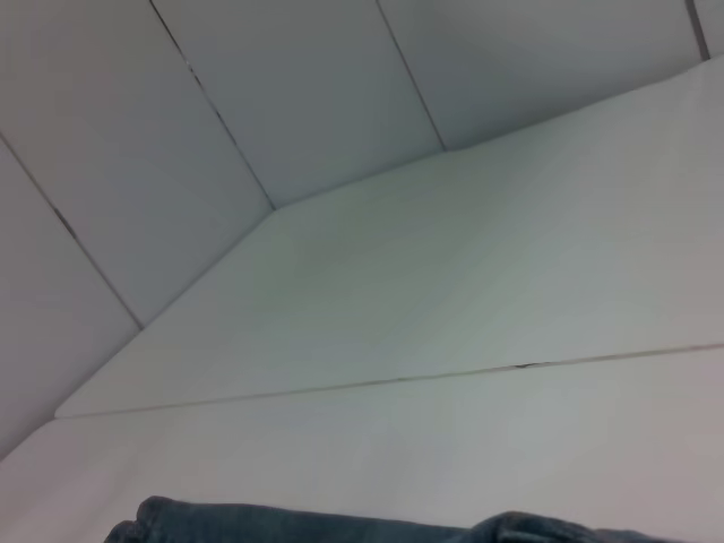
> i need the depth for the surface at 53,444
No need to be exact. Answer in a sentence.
From the viewpoint of this photo, the surface at 53,444 is 83 centimetres away.
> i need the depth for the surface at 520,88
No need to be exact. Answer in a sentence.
From the viewpoint of this photo, the surface at 520,88 is 97 centimetres away.
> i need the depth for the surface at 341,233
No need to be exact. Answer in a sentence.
From the viewpoint of this photo, the surface at 341,233 is 99 centimetres away.
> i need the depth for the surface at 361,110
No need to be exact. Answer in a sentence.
From the viewpoint of this photo, the surface at 361,110 is 109 centimetres away.
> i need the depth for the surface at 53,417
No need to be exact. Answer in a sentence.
From the viewpoint of this photo, the surface at 53,417 is 93 centimetres away.
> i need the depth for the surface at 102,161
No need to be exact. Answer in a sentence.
From the viewpoint of this photo, the surface at 102,161 is 102 centimetres away.
